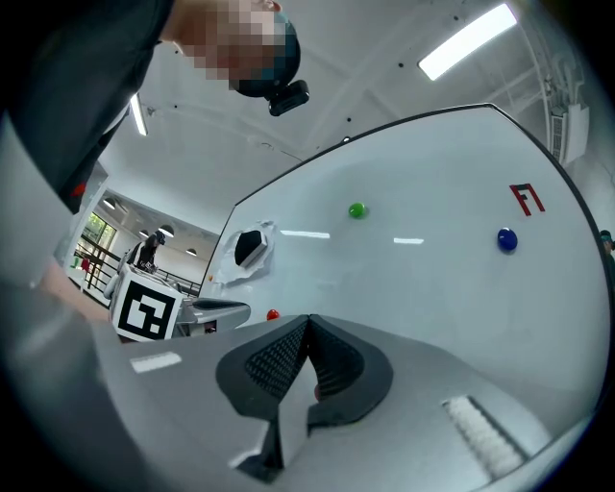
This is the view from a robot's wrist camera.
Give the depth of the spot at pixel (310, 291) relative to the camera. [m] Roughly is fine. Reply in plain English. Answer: Seen from the camera, the spot at pixel (310, 291) lies at a depth of 0.24 m.
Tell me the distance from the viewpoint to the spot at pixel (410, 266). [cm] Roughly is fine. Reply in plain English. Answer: The distance between the lens and the spot at pixel (410, 266) is 17 cm.
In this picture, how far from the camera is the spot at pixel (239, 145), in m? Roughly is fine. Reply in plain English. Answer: The camera is separated from the spot at pixel (239, 145) by 2.36 m.
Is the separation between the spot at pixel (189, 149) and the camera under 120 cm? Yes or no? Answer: No.
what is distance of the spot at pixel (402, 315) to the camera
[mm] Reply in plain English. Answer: In camera coordinates, the spot at pixel (402, 315) has a depth of 147 mm.
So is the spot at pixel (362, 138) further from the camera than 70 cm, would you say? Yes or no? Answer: No.
